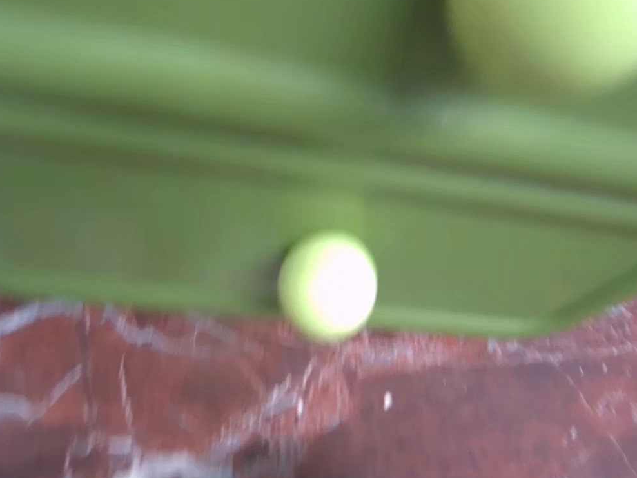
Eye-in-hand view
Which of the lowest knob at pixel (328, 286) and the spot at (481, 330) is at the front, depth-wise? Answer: lowest knob at pixel (328, 286)
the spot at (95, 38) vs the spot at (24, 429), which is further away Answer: spot at (24, 429)
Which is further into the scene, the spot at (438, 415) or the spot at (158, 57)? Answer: spot at (438, 415)
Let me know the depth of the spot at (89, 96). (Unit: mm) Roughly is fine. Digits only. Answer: 63
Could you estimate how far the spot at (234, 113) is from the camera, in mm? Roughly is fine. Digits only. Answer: 70
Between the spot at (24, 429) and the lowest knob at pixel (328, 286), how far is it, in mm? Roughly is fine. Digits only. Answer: 89
